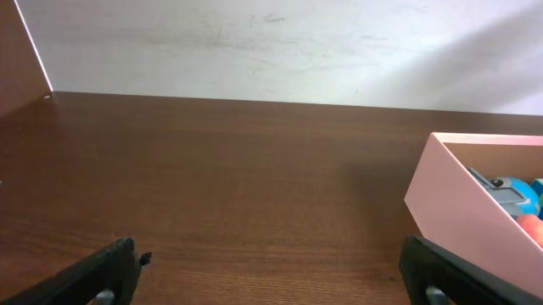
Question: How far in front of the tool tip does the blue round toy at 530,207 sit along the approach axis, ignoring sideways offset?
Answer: In the pointing direction, the distance still to close between the jaws and the blue round toy at 530,207 is 16.5 cm.

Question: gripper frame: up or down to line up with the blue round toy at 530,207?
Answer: To aim directly at the blue round toy at 530,207, the end effector must shift, in its own frame, down.

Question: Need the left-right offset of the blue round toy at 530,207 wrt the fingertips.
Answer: I need to move sideways to line up with the blue round toy at 530,207, and the move is 27.3 cm to the right.

